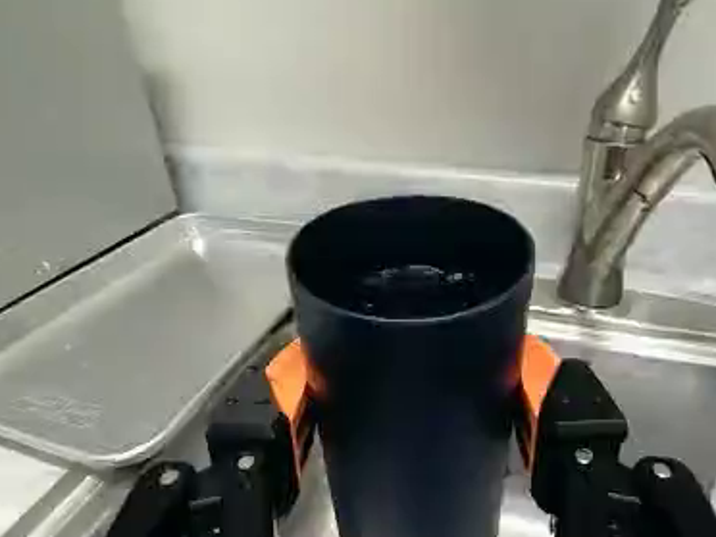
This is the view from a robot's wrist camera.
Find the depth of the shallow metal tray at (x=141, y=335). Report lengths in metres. 0.431 m.
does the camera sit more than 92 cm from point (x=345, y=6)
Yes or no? No.
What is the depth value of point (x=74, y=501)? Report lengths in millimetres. 288 mm.
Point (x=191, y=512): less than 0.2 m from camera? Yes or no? Yes.
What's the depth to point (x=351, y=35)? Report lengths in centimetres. 47.4 cm.
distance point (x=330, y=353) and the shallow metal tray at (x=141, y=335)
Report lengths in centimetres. 37.3 cm.
